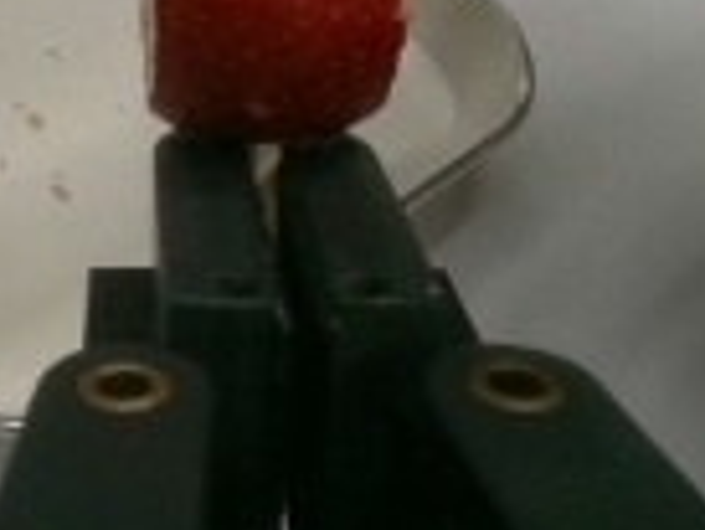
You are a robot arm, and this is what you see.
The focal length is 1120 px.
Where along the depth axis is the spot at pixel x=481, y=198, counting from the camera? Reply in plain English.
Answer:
Relative to the camera, the spot at pixel x=481, y=198 sits at a depth of 22.9 centimetres.
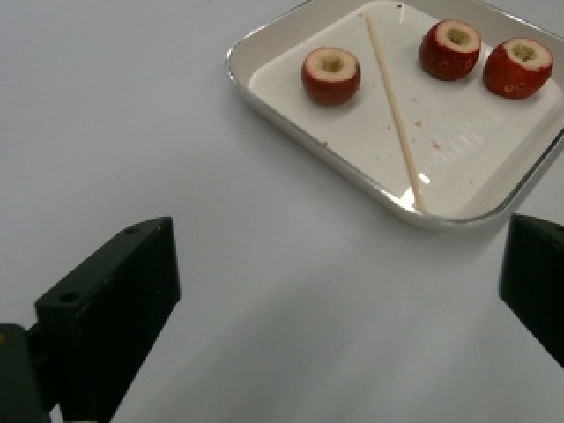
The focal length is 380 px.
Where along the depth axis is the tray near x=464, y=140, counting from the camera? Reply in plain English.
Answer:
Relative to the camera, the tray near x=464, y=140 sits at a depth of 18.2 centimetres.
